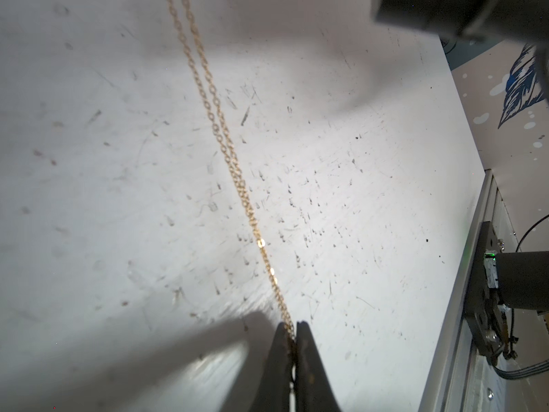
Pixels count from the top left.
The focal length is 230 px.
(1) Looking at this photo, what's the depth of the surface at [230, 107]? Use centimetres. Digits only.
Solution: 10.8
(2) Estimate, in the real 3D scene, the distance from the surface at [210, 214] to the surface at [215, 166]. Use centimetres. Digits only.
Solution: 1.9
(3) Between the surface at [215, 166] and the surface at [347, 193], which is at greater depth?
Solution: surface at [347, 193]
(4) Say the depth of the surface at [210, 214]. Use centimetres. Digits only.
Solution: 9.4
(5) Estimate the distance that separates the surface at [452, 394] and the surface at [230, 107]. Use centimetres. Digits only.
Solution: 26.6
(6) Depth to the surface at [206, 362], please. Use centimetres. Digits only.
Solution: 8.4
